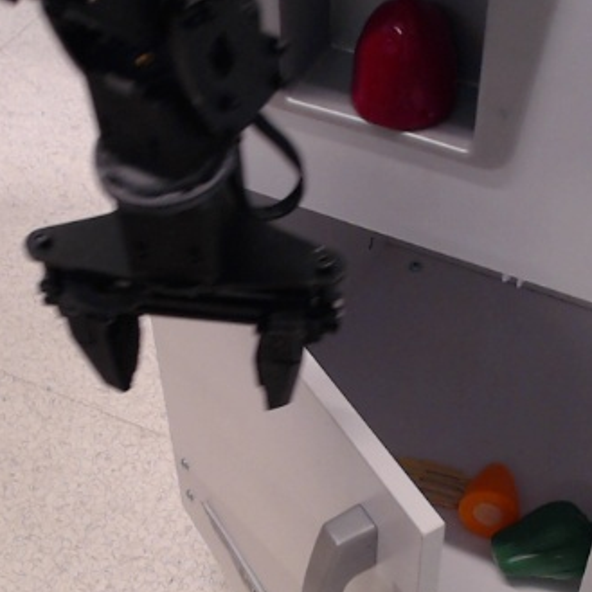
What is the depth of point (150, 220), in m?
0.319
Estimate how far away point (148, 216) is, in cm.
31.8
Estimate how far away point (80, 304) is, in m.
0.356
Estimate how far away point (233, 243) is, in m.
0.348
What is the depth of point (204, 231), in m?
0.320
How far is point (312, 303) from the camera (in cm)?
35.6
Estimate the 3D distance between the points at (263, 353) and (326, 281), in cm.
3.7
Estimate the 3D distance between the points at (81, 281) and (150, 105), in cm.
9.5
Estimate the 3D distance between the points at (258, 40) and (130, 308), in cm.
11.6
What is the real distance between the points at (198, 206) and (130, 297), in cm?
6.3
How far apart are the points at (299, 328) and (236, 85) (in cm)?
9.2
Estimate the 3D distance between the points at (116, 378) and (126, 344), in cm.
1.3
